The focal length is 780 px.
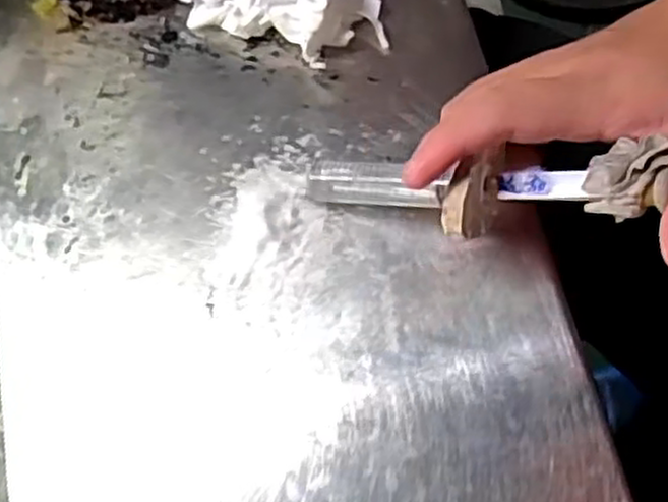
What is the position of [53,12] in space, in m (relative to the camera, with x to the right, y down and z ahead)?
(-0.136, -0.117, 0.406)

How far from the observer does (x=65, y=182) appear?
37.5 cm

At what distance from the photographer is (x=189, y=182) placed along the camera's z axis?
369 mm

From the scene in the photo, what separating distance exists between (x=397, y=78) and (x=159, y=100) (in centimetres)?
11.4

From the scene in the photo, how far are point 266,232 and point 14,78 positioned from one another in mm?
150

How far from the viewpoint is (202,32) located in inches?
15.56

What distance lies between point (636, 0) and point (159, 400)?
3.891 feet

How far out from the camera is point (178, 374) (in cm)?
34.2

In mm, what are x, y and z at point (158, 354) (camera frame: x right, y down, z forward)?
(-73, 44, 346)

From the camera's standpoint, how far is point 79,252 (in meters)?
0.363

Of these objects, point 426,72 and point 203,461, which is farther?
point 426,72

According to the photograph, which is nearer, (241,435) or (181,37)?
(241,435)

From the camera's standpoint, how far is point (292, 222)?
1.161ft

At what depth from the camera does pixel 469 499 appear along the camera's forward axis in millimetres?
308

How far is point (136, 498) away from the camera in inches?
12.81

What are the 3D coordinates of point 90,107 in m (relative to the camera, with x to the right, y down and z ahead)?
(-0.113, -0.068, 0.387)

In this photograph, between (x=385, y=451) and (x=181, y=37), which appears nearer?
(x=385, y=451)

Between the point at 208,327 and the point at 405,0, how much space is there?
0.623ft

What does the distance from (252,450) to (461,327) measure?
0.099 metres

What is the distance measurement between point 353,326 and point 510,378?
71 mm

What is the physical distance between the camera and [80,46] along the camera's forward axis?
401 millimetres
